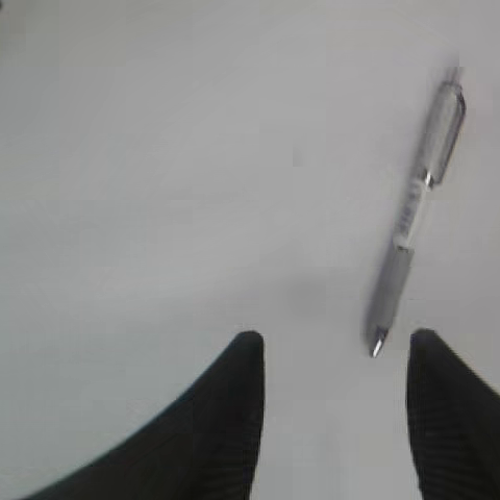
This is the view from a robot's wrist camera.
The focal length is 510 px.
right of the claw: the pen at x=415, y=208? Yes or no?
yes
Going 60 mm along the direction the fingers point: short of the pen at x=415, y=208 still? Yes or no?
yes
